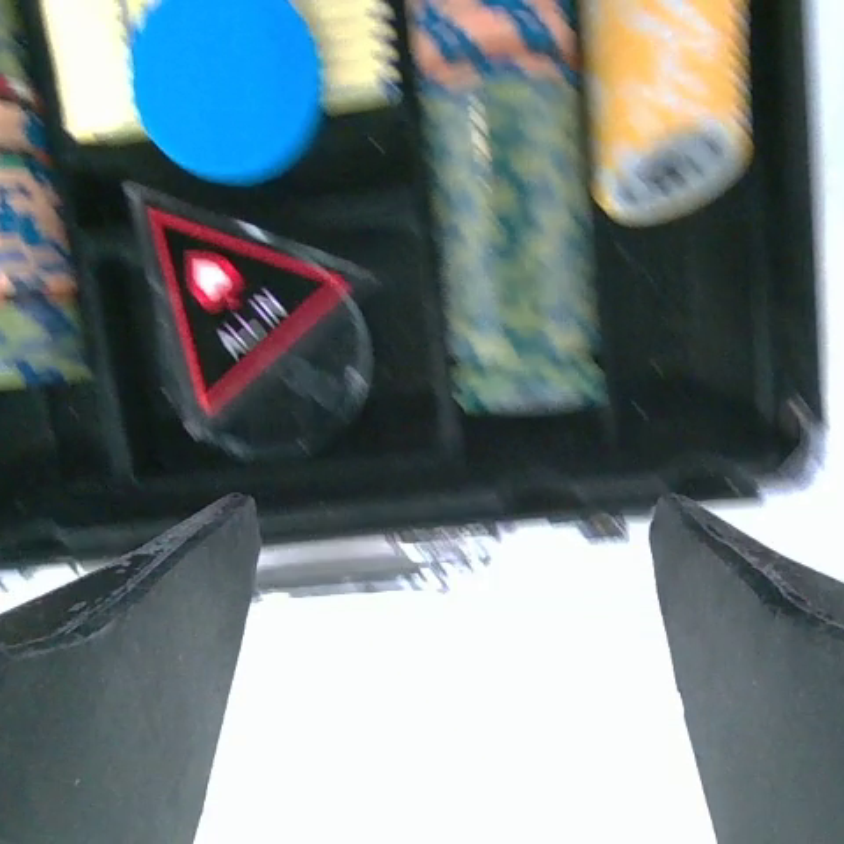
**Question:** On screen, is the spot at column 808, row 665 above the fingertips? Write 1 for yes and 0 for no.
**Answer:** 0.

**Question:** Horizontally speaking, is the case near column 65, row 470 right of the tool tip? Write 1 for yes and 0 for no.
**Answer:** 0

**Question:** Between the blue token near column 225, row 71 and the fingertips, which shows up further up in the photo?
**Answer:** The blue token near column 225, row 71.

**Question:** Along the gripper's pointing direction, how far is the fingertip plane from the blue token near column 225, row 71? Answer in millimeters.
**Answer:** 110 mm.

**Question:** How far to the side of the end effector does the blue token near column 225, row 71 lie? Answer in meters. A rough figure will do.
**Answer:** Left 0.06 m.

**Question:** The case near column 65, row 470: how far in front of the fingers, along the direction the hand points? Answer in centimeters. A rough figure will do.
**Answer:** 5 cm.

